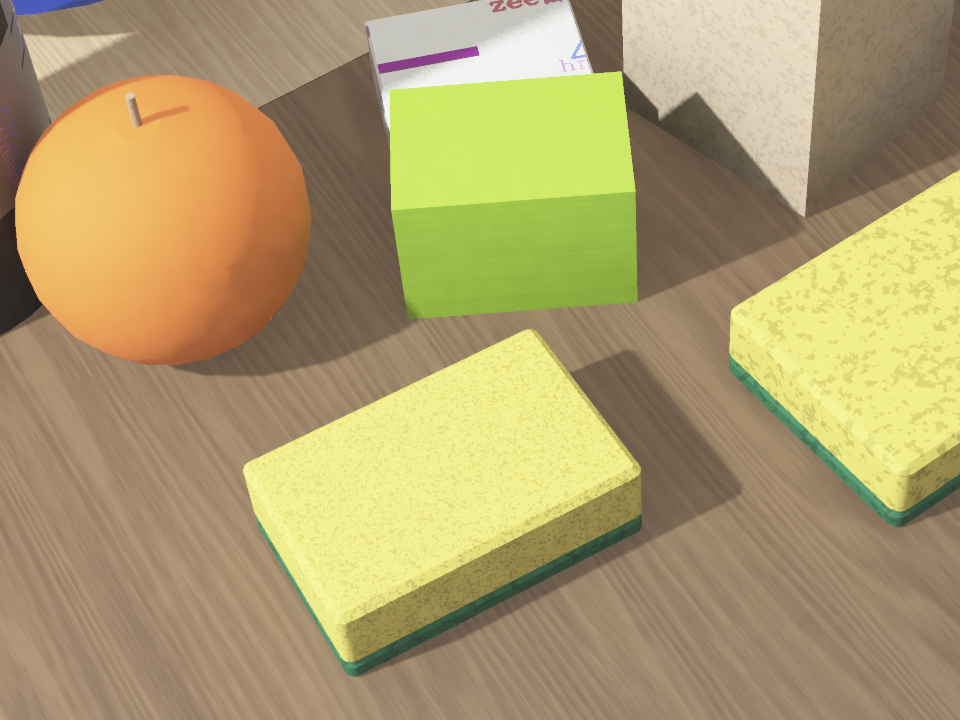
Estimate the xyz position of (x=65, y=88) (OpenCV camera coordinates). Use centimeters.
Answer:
(-13.2, -8.6, 66.0)

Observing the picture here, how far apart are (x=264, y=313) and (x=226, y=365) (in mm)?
31

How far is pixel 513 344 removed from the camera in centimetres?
54.7

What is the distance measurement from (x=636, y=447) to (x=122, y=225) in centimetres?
14.8

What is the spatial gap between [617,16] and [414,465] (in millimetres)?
204

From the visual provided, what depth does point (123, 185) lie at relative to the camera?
0.533 metres

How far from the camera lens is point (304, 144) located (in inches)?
25.11

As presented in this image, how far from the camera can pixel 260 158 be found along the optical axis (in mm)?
548

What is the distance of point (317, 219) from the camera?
618mm

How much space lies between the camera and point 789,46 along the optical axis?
1.837 ft

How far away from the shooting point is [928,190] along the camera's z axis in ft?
1.882

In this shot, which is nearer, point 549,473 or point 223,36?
point 549,473

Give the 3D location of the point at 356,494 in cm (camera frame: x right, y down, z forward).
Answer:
(-3.1, 3.4, 52.0)

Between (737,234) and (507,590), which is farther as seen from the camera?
(737,234)

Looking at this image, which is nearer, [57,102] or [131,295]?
[131,295]

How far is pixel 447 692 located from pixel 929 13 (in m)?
0.239

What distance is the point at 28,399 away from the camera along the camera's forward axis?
58.3cm
